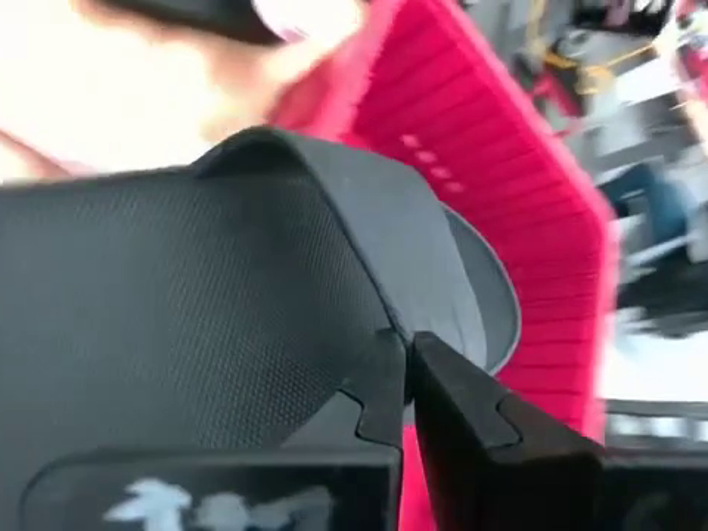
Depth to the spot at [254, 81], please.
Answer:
Approx. 53.4cm.
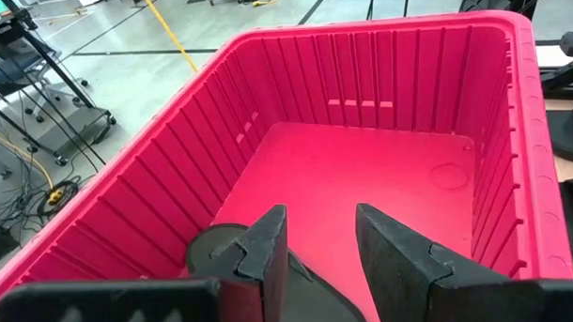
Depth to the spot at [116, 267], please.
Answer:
Approx. 37.3cm.
